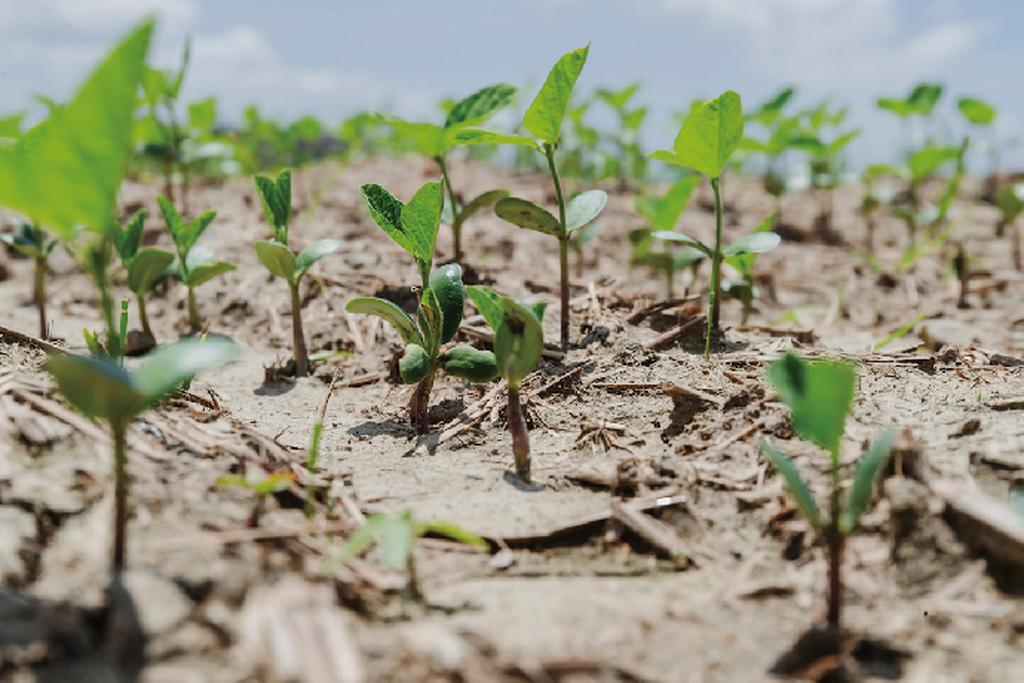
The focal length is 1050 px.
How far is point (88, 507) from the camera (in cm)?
24.7
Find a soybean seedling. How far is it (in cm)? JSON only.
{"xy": [546, 146], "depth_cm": 38.0}
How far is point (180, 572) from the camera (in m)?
0.23
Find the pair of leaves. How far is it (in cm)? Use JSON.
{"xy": [137, 385], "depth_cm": 21.4}
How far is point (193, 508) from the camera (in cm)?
25.0
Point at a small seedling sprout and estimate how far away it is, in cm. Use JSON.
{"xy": [827, 428], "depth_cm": 22.8}
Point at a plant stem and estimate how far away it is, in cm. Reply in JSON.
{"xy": [561, 242], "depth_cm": 38.7}
